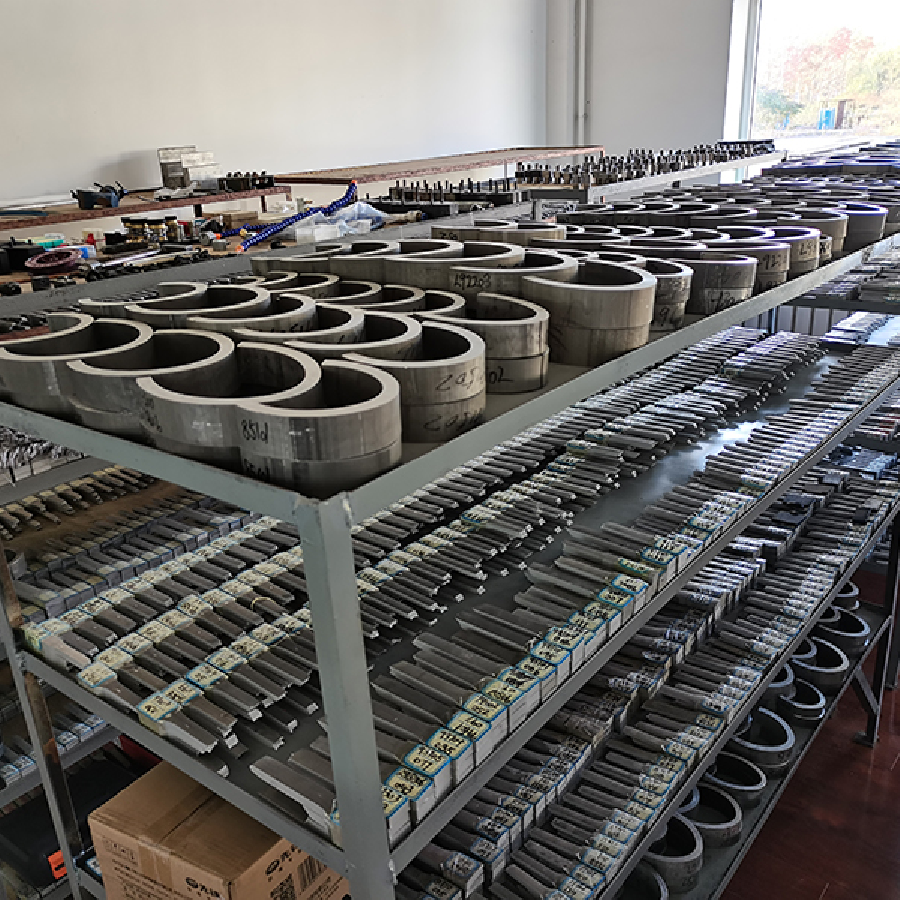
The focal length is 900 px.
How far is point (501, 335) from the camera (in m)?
1.085
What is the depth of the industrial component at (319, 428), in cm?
82.8
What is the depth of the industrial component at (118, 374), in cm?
100.2
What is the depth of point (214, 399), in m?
0.860
